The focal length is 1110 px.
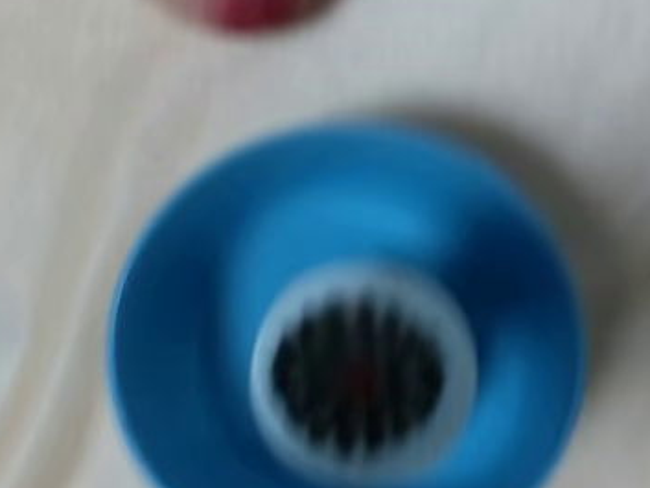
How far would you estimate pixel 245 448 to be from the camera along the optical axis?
0.304 m

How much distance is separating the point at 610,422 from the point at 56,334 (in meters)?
0.156

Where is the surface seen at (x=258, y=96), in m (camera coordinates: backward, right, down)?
(-0.317, -0.018, -0.041)

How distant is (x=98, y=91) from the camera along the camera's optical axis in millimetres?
319

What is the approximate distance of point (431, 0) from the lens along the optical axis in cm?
31.8

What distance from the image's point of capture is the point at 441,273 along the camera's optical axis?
30.5 centimetres

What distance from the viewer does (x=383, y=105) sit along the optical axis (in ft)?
1.036

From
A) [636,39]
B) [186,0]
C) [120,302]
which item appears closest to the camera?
[120,302]

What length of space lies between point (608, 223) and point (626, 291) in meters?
0.020

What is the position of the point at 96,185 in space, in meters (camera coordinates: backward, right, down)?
(-0.316, -0.063, -0.016)

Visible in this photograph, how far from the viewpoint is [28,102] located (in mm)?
319

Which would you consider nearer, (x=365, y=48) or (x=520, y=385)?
(x=520, y=385)

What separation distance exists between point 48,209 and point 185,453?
0.083 m

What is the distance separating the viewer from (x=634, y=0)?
31.6 cm

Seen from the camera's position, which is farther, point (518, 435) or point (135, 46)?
point (135, 46)

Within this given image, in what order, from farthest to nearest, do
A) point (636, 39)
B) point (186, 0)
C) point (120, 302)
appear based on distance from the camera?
point (636, 39), point (186, 0), point (120, 302)

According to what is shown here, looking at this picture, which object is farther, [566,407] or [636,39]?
[636,39]

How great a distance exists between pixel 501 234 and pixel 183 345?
8.7cm

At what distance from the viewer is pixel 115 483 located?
0.308 metres

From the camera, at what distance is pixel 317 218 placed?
12.03 inches

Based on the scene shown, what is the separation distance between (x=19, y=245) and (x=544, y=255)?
0.477 feet

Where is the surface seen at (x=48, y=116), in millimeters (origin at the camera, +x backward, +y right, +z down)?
(-318, -76, -35)

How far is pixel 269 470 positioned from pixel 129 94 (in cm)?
11.1
